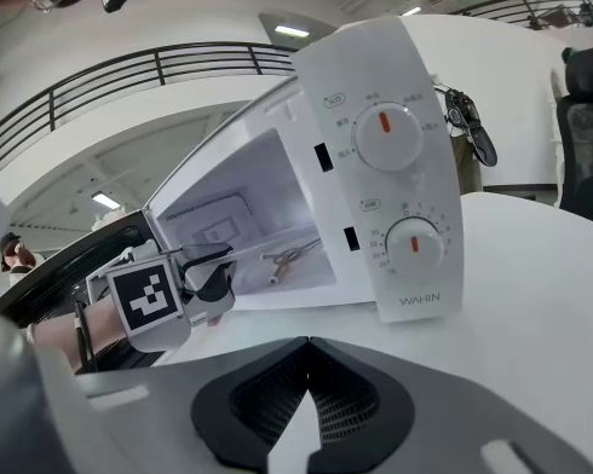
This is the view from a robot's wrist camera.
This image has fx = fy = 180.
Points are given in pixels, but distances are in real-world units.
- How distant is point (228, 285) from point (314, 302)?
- 10.4 centimetres
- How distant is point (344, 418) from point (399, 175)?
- 13.6 centimetres
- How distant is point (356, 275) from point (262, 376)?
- 13.3 centimetres
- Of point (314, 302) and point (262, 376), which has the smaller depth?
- Point (262, 376)
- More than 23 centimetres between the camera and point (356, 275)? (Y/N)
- N
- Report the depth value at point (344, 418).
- 6.1 centimetres
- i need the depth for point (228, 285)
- 20.2 centimetres
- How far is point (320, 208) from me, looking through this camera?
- 16.1 centimetres
